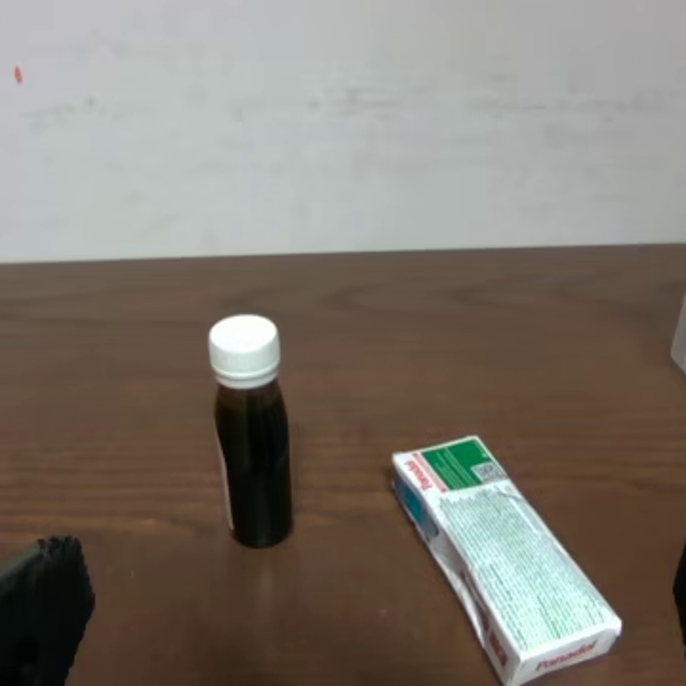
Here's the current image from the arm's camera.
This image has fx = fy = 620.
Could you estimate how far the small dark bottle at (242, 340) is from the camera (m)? Approximately 0.258 m
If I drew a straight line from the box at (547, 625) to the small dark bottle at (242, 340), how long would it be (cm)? Approximately 16.7 cm
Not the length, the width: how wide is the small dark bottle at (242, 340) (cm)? Approximately 3.0 cm
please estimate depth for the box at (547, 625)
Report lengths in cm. Approximately 24.0 cm
